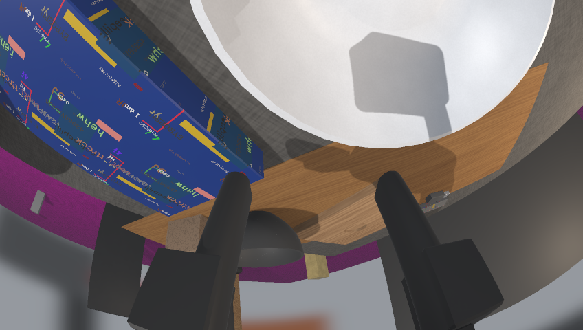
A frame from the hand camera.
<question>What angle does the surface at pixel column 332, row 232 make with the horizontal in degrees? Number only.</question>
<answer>0</answer>
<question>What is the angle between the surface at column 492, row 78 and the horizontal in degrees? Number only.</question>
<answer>58</answer>
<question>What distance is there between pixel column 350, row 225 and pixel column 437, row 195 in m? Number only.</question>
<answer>0.134</answer>
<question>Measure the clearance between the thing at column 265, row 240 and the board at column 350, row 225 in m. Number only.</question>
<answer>0.023</answer>
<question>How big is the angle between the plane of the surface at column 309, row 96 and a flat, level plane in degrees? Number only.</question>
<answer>57</answer>
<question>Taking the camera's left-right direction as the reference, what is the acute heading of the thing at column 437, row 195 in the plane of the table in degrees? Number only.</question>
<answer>3</answer>
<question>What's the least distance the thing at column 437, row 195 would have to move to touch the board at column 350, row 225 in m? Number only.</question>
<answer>0.012</answer>
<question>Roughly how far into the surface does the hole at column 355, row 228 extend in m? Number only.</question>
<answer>0.004</answer>
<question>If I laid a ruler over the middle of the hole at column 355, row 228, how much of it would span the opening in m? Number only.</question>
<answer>0.033</answer>
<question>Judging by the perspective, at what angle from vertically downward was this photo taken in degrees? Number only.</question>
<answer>53</answer>
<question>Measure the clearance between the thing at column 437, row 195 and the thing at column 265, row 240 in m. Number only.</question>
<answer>0.191</answer>
